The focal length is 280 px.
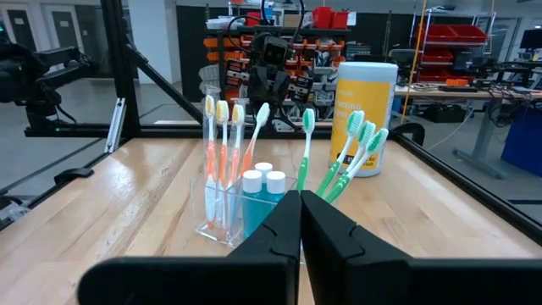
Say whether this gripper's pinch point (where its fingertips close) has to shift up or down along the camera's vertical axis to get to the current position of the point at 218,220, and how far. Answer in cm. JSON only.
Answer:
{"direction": "down", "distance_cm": 6.9}

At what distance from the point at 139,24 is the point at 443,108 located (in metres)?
4.933

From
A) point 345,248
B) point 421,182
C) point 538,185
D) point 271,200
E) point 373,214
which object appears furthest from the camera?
point 538,185

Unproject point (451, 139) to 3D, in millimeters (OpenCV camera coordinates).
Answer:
(2245, -178, 3373)

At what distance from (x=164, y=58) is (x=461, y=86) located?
4.394 m

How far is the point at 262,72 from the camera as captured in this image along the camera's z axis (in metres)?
0.531

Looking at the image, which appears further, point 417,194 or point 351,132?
point 417,194

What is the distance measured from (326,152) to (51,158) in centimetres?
288.1

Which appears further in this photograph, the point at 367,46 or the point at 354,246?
the point at 367,46

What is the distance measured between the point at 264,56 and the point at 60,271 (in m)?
0.468

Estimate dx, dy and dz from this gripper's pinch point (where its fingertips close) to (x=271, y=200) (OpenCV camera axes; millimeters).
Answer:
(-10, 34, 202)

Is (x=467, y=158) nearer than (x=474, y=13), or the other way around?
(x=467, y=158)

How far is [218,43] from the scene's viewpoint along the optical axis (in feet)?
8.017

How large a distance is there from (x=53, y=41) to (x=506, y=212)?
5780mm

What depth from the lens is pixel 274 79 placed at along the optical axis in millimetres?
545

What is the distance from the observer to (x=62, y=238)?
0.349 meters

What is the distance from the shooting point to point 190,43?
3934 millimetres

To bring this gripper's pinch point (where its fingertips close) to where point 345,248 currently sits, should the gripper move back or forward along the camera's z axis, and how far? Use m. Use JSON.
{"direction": "back", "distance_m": 0.048}

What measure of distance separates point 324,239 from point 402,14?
17.442ft

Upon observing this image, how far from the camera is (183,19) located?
3922mm

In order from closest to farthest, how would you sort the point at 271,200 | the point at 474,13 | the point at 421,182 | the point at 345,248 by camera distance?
1. the point at 345,248
2. the point at 271,200
3. the point at 421,182
4. the point at 474,13

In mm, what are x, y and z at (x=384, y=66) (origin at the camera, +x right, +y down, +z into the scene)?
(193, -149, 465)

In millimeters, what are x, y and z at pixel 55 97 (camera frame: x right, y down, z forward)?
(-572, -148, 717)

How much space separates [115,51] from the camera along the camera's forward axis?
2.111ft

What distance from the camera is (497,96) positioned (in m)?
2.207

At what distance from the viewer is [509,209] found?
1.318 ft

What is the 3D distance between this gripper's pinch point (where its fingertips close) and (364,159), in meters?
0.208
